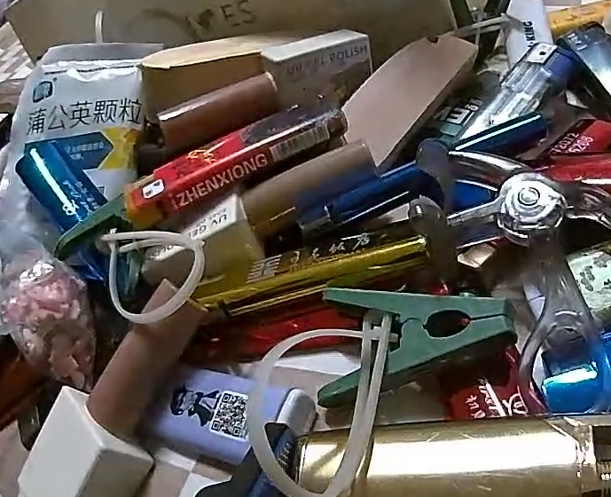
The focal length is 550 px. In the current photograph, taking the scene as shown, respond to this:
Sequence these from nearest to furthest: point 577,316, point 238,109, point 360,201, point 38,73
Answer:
point 577,316, point 360,201, point 238,109, point 38,73

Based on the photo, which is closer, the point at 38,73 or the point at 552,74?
the point at 552,74

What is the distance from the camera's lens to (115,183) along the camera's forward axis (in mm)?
207

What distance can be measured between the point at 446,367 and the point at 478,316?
14mm

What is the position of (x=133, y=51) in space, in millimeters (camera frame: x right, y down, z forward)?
(-81, -86, 226)

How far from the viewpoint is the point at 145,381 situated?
0.145 metres

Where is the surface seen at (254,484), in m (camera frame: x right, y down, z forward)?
(-0.011, 0.042, 0.093)

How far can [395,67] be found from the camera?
0.644 feet

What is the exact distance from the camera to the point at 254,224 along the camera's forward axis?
176mm

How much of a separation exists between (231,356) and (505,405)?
0.084 m

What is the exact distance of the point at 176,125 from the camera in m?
0.190

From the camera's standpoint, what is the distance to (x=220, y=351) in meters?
0.164

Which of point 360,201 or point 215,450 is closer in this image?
point 215,450

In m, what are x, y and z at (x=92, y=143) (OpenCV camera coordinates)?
(-0.089, -0.043, 0.211)

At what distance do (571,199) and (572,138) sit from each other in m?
0.053

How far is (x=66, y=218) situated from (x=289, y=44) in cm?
10.6

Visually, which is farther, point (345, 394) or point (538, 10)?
point (538, 10)

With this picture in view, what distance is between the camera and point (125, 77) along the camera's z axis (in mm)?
218

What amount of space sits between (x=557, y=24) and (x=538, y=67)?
58mm

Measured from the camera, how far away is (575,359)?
107 mm

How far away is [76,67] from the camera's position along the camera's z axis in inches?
8.65

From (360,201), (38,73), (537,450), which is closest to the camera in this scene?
(537,450)

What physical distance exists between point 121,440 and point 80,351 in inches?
1.39
